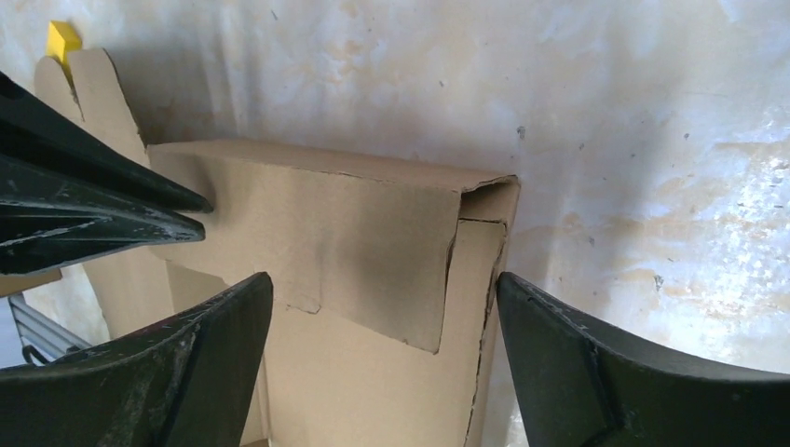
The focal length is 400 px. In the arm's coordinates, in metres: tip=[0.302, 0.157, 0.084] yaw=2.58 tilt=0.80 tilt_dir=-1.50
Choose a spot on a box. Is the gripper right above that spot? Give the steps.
Box: at (371, 232)
Where the gripper would land: (386, 280)
Gap right in the picture ≈ -0.007 m
Gap up in the picture ≈ 0.017 m
Picture right, in the arm's axes = (cos(yaw), sin(yaw)) = (cos(2.58), sin(2.58)) = (-0.846, 0.533)
Picture up, in the arm's axes = (-sin(yaw), cos(yaw)) = (-0.533, -0.846)
Move = gap right × picture right + gap up × picture up = -0.007 × (-0.846, 0.533) + 0.017 × (-0.533, -0.846) = (-0.003, -0.018) m
Goal = tip + move = (0.302, 0.157) + (-0.003, -0.018) = (0.299, 0.139) m
Distance to move = √((-0.003)² + (-0.018)²) = 0.018 m
Lined up (within 0.02 m)? 0.018 < 0.02, so yes
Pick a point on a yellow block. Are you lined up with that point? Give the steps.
Yellow block: at (59, 42)
Where the gripper would land: (386, 280)
Gap right in the picture ≈ -0.363 m
Gap up in the picture ≈ 0.124 m
Picture right, in the arm's axes = (cos(yaw), sin(yaw)) = (cos(2.58), sin(2.58)) = (-0.846, 0.533)
Picture up, in the arm's axes = (-sin(yaw), cos(yaw)) = (-0.533, -0.846)
Move = gap right × picture right + gap up × picture up = -0.363 × (-0.846, 0.533) + 0.124 × (-0.533, -0.846) = (0.241, -0.298) m
Goal = tip + move = (0.302, 0.157) + (0.241, -0.298) = (0.543, -0.141) m
Distance to move = √(0.241² + (-0.298)²) = 0.383 m
Lined up (within 0.02 m)? 0.383 ≥ 0.02, so no
